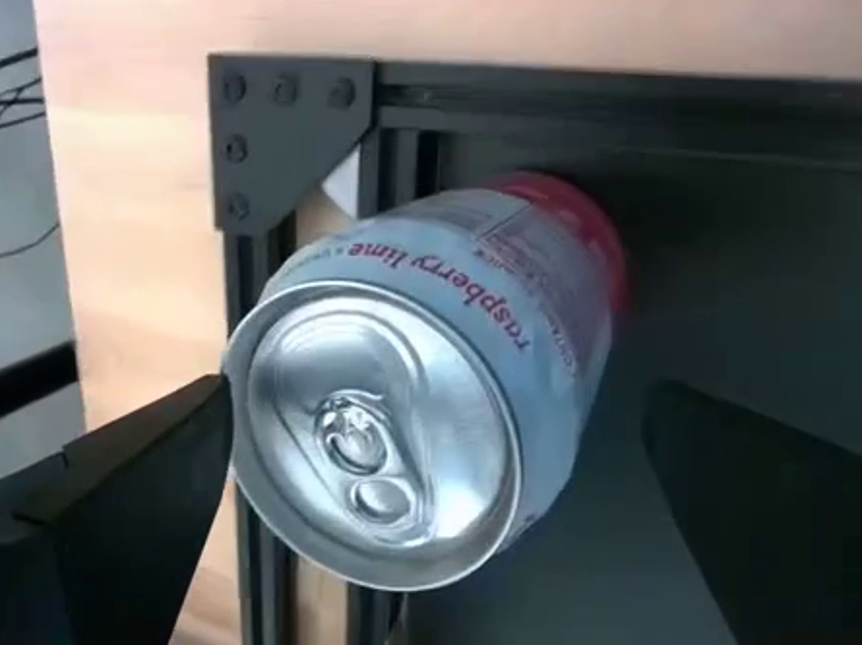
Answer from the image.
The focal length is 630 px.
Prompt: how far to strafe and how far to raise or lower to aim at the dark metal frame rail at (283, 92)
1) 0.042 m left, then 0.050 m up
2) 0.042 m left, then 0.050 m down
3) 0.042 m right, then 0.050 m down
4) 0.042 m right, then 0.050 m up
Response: 1)

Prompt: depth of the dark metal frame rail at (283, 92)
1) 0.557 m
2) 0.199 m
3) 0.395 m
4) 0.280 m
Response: 2)

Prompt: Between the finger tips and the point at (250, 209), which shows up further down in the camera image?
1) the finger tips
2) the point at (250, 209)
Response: 1)

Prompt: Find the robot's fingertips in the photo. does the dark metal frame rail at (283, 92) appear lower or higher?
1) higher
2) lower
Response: 1)

